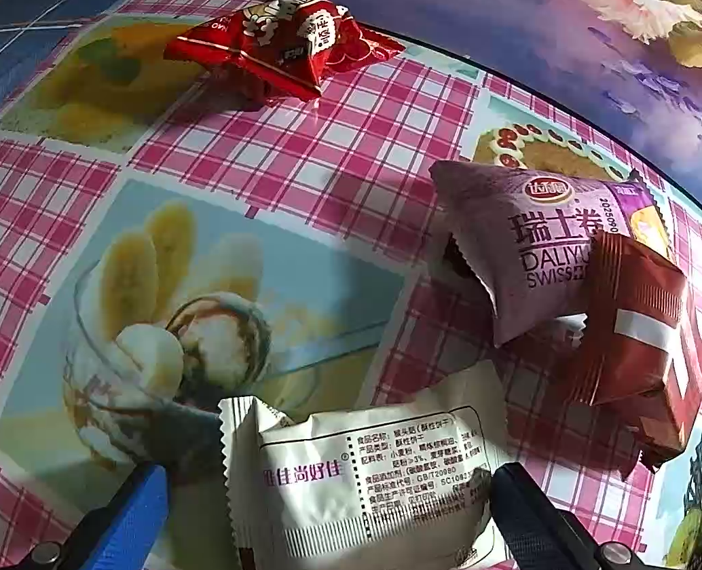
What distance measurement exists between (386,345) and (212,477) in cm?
6.8

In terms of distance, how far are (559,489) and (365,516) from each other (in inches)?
2.91

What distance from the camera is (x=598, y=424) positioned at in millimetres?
128

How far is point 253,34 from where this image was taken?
141 mm

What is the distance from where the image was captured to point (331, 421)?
0.100 meters

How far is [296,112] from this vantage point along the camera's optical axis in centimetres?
17.1

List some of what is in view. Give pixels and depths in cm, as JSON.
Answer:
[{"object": "dark red packet", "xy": [641, 347], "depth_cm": 9.0}, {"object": "white snack packet", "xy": [363, 503], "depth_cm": 9.1}, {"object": "bright red packet", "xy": [282, 45], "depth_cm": 13.8}, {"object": "purple Swiss roll packet", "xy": [540, 245], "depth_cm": 11.6}]

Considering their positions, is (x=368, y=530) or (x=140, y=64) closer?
(x=368, y=530)

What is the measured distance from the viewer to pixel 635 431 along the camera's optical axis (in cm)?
11.8

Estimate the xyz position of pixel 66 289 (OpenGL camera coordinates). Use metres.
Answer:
(-0.103, 0.002, -0.127)

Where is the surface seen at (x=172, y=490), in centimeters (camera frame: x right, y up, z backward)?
(-5.3, -6.0, -10.4)

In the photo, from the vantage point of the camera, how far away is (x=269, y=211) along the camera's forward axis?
0.481 ft

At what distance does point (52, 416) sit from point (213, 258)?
0.078 metres

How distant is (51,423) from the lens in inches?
4.18

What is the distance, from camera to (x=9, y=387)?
0.357 ft

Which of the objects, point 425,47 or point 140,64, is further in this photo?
point 425,47

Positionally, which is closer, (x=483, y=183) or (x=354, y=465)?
(x=354, y=465)

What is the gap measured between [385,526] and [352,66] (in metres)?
0.181
